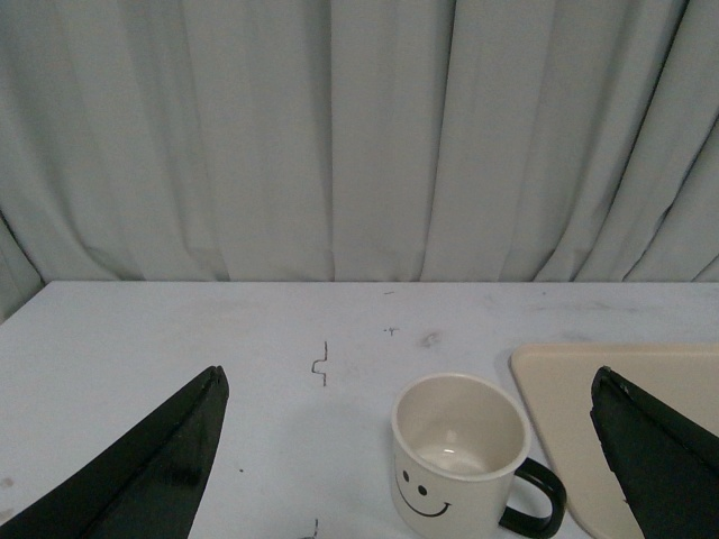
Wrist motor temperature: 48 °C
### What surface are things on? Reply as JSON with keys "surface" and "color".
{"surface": "tabletop", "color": "white"}

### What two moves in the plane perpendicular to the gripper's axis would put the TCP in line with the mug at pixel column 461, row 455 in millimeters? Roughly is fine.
right: 80 / down: 259

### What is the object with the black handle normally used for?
It is normally used for drinking hot drinks such as coffee or tea.

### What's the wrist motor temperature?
48 °C

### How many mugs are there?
There is one mug.

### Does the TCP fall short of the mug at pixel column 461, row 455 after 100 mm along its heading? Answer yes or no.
yes

